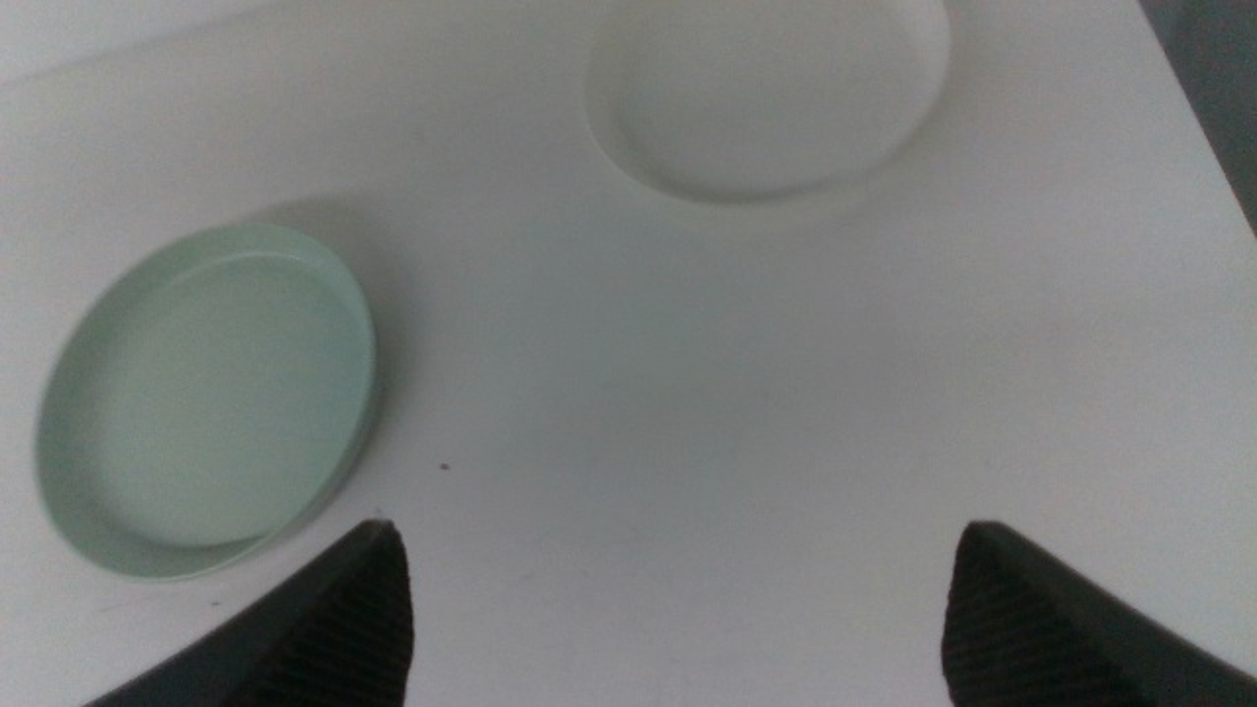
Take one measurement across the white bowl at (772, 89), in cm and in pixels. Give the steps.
True size ~ 17.6 cm
Opposite edges: (586, 103), (935, 103)
Size in pixels = 935 - 586 = 349 px
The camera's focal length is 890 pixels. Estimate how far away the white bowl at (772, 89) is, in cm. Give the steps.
Depth = focal length * true size / size in pixels = 890 * 17.6 / 349 = 44.9 cm
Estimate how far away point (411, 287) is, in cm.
47.1
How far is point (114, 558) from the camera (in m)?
0.414
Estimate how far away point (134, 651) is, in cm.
41.9
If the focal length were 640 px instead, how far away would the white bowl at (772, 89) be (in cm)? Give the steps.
Depth = focal length * true size / size in pixels = 640 * 17.6 / 349 = 32.3 cm
